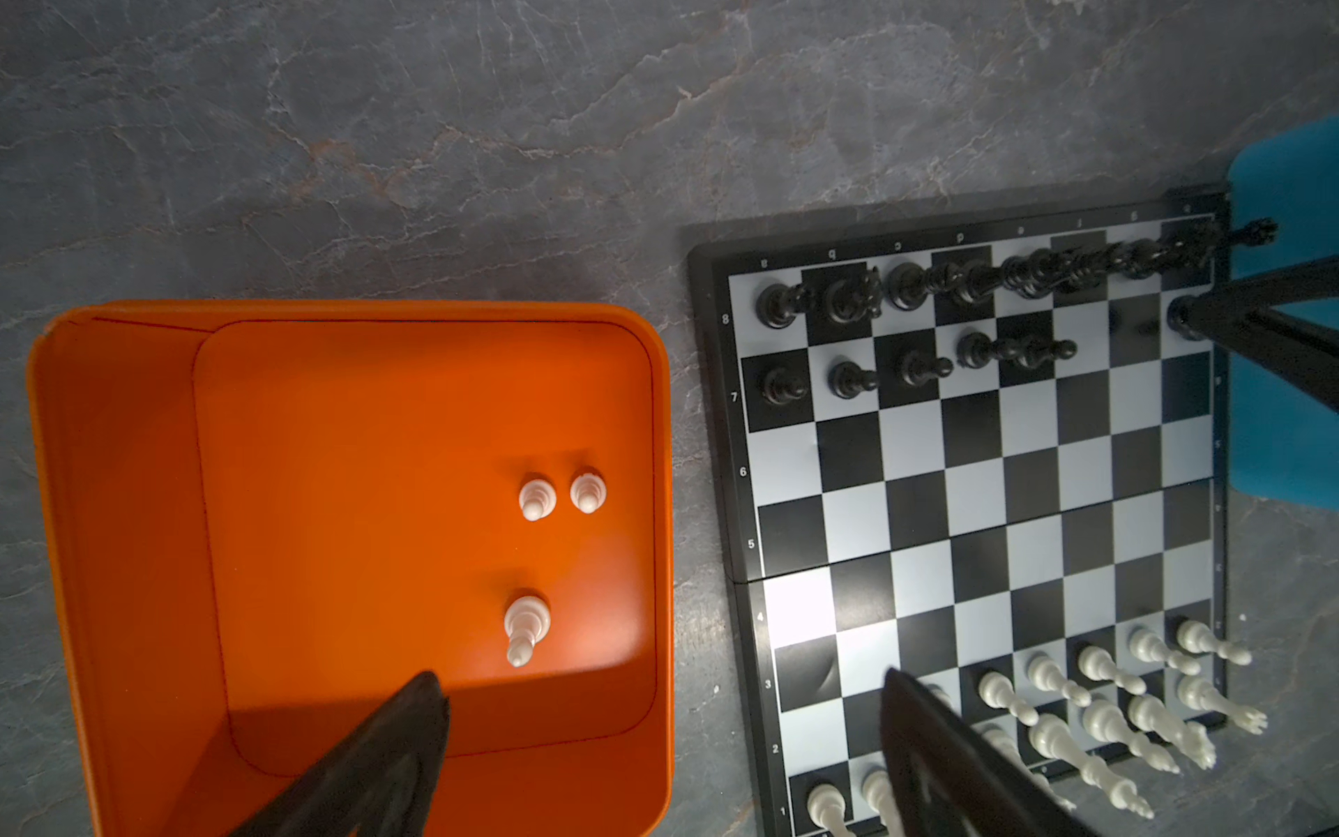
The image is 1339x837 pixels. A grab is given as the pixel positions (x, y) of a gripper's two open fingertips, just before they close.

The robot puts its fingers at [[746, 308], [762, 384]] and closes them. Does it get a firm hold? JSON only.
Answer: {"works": false, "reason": "slips"}

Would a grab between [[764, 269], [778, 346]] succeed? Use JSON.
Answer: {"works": true}

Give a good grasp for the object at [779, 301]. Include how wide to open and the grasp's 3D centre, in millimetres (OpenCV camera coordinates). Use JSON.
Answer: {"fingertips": [[773, 261], [779, 350]], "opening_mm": 35, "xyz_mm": [47, -47, 197]}

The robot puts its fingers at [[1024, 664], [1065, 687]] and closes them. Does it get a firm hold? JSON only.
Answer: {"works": true}

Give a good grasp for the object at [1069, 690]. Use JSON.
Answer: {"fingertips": [[1027, 707], [1064, 642]]}

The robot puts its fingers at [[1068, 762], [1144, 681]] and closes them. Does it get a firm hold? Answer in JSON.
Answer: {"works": false, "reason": "blocked"}

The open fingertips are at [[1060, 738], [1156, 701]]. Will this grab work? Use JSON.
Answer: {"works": false, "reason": "blocked"}

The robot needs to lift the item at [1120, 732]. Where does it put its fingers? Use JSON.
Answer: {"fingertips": [[1105, 688], [1118, 757]]}

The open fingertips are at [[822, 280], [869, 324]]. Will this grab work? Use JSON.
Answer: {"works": true}

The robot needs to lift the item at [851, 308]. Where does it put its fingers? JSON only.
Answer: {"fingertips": [[838, 250], [842, 351]]}

